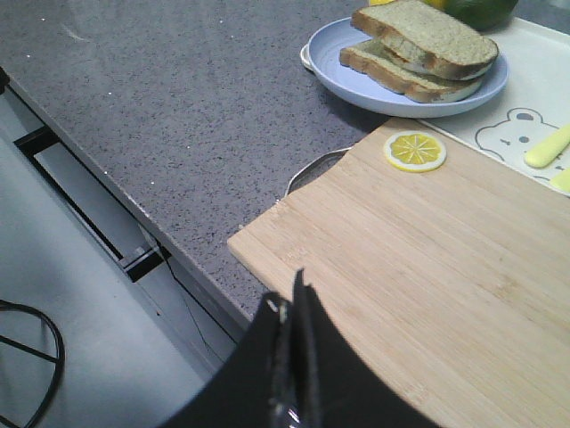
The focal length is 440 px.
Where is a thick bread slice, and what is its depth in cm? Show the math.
Pixel: (367, 57)
Edge pixels: (341, 49), (467, 96)
Size in the image = √((467 - 341)² + (96 - 49)²) = 134 px
Physical size ≈ 15.3 cm
Distance from the camera = focal length · physical size / size in the image = 440 · 15.3 / 134 = 50.2 cm
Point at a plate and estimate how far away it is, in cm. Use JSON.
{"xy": [337, 75], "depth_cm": 51.1}
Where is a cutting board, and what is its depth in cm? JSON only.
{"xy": [438, 269], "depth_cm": 33.9}
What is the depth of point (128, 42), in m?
0.641
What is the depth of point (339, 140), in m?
0.472
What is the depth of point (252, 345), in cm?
8.5
